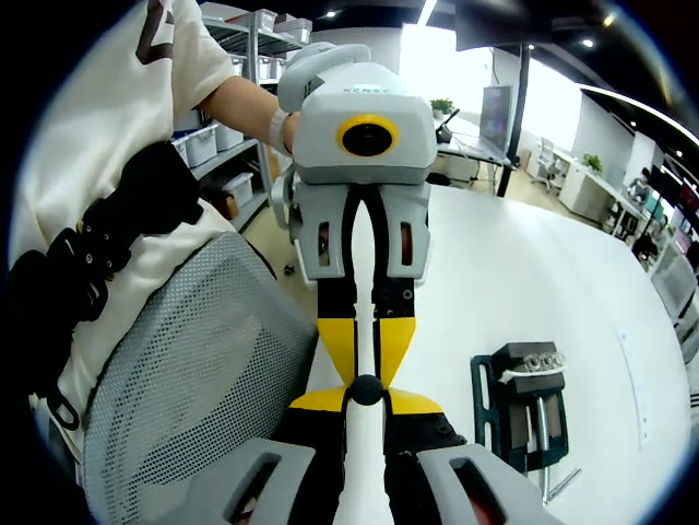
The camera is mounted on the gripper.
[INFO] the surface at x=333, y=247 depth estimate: 12.9cm
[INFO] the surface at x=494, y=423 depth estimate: 18.2cm
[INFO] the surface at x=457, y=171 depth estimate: 241.7cm
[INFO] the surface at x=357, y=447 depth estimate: 18.0cm
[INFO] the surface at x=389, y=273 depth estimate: 12.7cm
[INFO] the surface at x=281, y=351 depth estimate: 24.6cm
